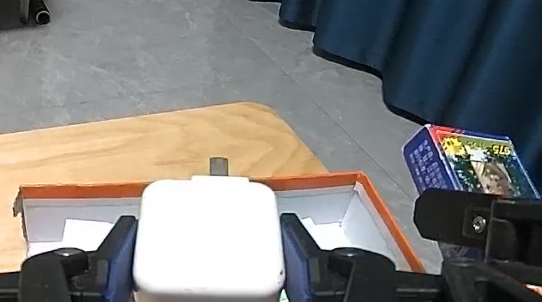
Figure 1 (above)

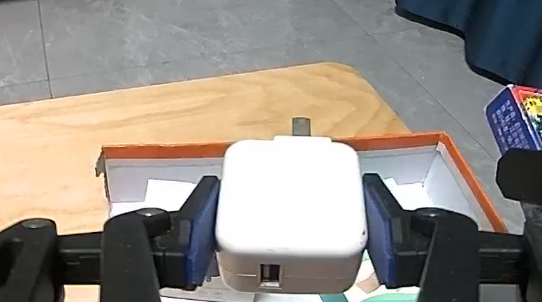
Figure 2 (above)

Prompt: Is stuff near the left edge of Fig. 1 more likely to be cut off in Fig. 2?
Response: no

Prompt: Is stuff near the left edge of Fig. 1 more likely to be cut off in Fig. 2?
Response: no

